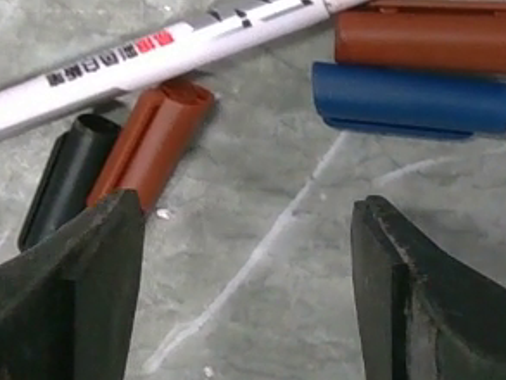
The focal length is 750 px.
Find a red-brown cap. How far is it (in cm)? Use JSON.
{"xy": [173, 106], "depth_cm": 16.1}
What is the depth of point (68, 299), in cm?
9.9
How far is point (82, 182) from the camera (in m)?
0.170
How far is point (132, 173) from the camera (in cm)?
16.7
